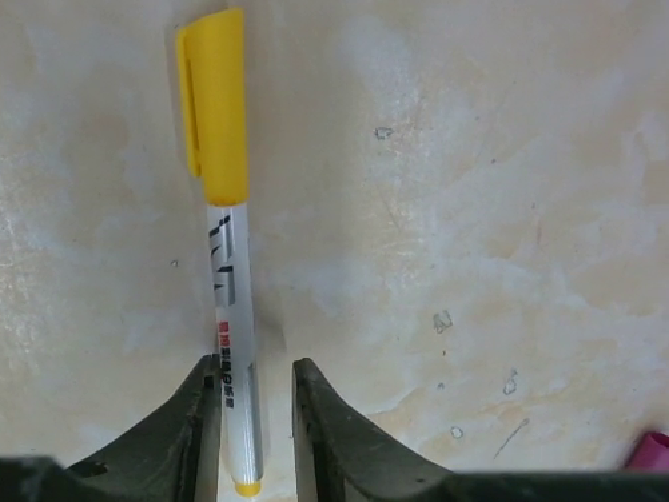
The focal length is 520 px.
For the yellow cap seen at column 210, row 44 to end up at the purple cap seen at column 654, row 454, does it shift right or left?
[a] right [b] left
a

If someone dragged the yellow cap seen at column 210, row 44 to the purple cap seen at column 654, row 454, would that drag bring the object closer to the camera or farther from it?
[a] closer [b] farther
b

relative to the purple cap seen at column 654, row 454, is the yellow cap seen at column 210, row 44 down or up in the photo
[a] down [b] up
b

